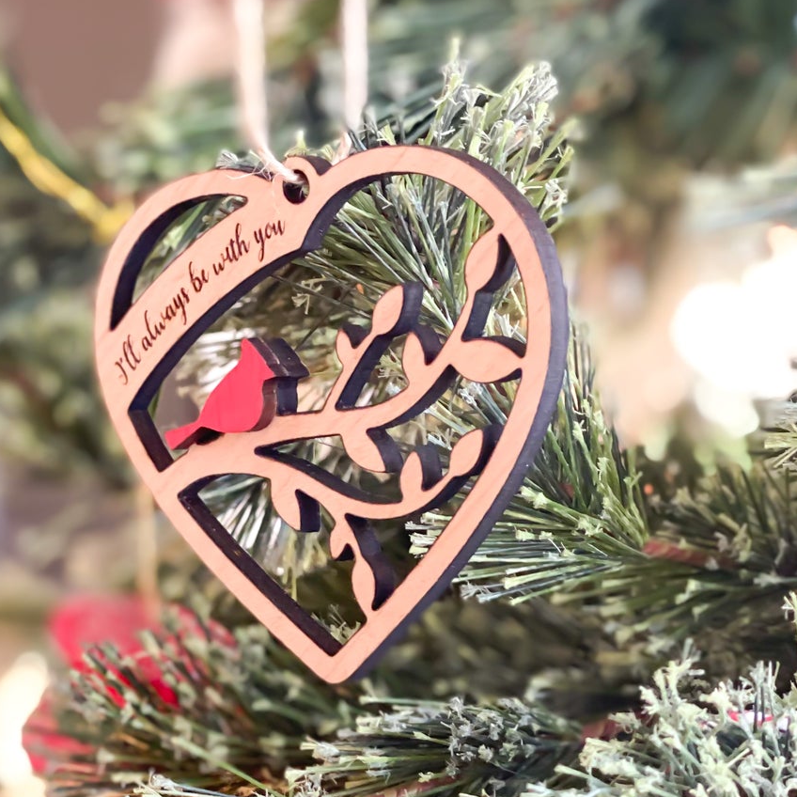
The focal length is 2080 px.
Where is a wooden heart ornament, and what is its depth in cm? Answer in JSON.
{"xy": [350, 399], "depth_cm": 34.8}
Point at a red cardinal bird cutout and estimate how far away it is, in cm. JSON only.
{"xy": [246, 393], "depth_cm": 36.0}
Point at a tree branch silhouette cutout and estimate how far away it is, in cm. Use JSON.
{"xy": [371, 425], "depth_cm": 34.4}
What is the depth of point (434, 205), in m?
0.346
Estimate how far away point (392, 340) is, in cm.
34.4
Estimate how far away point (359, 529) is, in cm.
35.4
